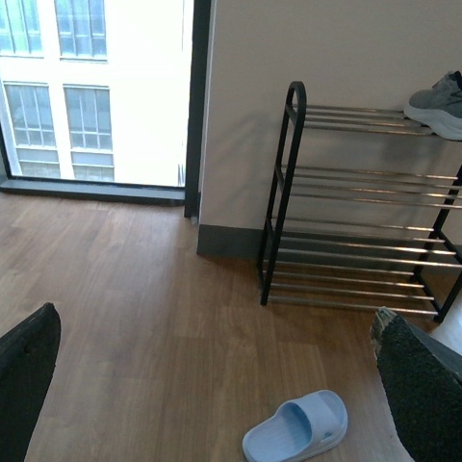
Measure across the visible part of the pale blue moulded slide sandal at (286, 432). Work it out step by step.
Actual span ≈ 19.4 cm
Endpoints: (242, 448), (346, 413)
Apparent span = √((346 - 242)² + (448 - 413)²) = 110 px
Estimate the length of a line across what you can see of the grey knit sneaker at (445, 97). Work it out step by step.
Actual span ≈ 12.8 cm
Endpoints: (444, 137), (446, 74)
Apparent span = √((446 - 444)² + (137 - 74)²) = 63 px
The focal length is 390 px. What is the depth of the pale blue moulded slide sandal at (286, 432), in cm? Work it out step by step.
Depth = focal length × actual span / apparent span = 390 × 19.4 / 110 = 68.8 cm
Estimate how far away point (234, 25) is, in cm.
86.0
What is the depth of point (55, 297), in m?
1.000
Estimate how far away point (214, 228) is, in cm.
115.8
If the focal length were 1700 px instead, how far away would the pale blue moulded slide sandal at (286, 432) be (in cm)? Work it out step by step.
Depth = focal length × actual span / apparent span = 1700 × 19.4 / 110 = 299.8 cm
